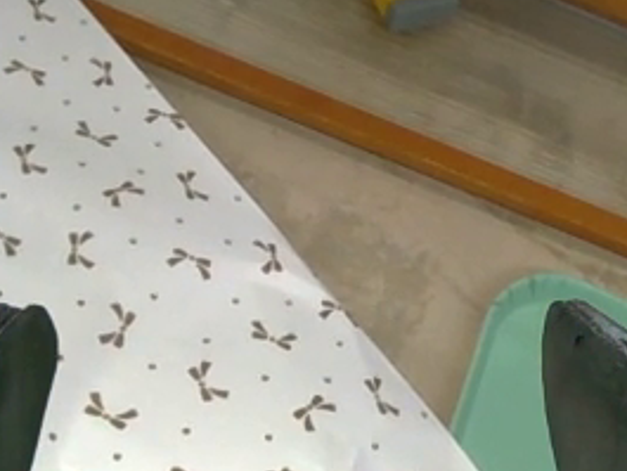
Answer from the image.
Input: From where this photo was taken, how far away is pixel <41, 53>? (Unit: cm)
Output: 44.8 centimetres
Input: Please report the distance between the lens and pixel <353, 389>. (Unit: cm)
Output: 38.8 centimetres
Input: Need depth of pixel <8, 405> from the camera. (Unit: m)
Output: 0.132 metres
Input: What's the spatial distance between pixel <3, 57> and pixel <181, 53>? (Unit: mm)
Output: 143 millimetres
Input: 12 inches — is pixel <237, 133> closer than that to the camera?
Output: No
